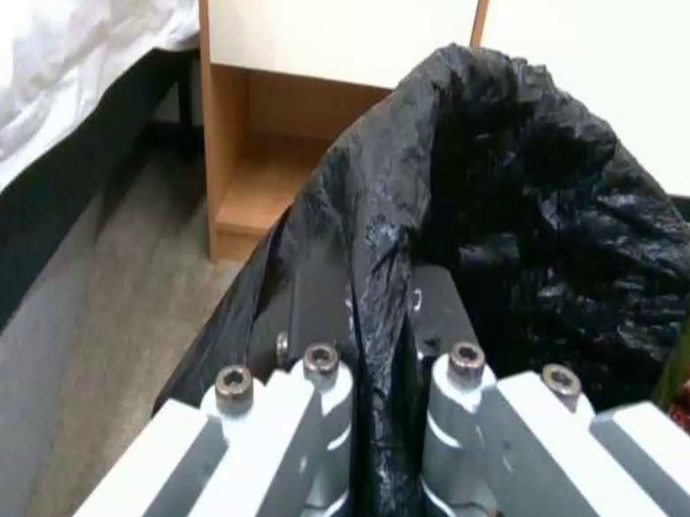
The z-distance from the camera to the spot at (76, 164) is 45.4 centimeters.
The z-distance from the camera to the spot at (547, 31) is 88.7 centimeters.
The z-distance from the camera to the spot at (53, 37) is 30.9 centimeters.
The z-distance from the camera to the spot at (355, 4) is 57.2 centimeters.
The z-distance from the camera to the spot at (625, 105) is 92.5 centimeters.
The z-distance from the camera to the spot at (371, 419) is 10.0 centimeters.
